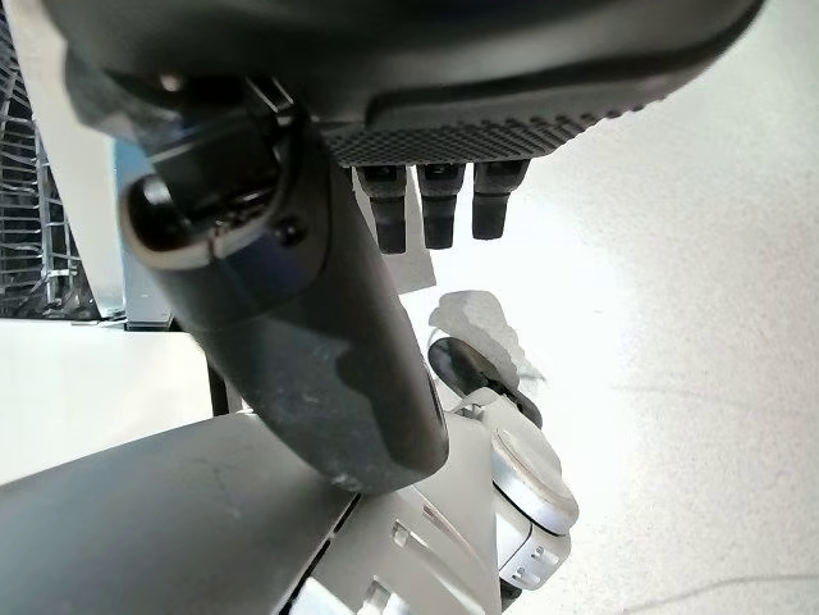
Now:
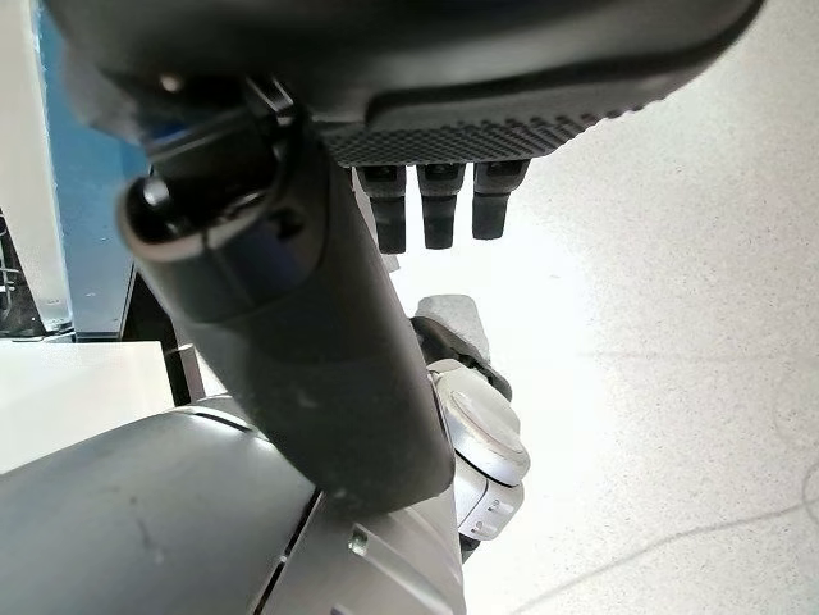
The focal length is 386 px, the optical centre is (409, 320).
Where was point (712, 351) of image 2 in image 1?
[760, 407]
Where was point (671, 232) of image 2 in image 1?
[730, 277]
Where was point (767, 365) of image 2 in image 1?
out of view
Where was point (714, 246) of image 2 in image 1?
[776, 297]
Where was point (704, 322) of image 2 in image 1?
[756, 375]
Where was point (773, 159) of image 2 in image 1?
out of view
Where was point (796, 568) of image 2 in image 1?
out of view
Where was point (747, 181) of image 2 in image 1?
out of view
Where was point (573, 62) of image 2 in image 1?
on the gripper
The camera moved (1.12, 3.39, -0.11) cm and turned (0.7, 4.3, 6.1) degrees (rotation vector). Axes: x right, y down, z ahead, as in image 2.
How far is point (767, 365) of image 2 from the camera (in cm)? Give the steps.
Match in image 1: out of view, so can't triangulate
Estimated depth ≈ 58.8 cm
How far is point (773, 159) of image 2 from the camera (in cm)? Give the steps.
Match in image 1: out of view, so can't triangulate
Estimated depth ≈ 59.8 cm
